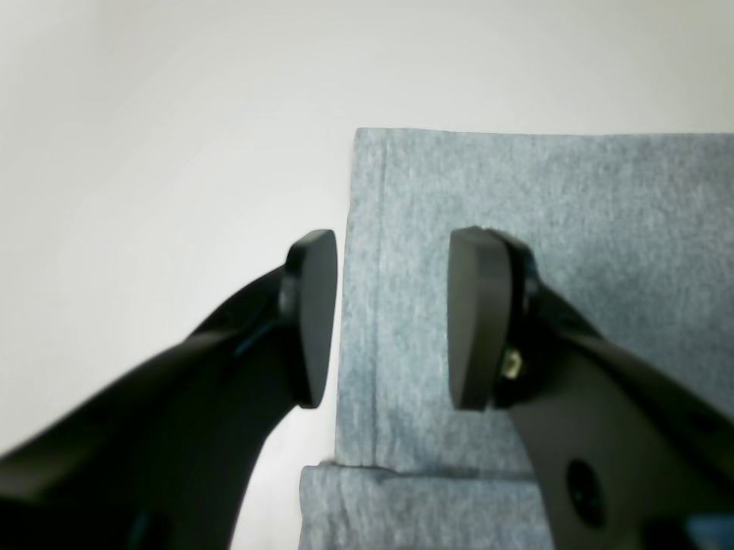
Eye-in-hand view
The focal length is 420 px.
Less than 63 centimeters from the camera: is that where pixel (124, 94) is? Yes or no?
Yes
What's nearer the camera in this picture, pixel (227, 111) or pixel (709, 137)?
Pixel (709, 137)
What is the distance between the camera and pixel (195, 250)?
About 28.7 centimeters
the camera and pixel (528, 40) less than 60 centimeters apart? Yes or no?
Yes
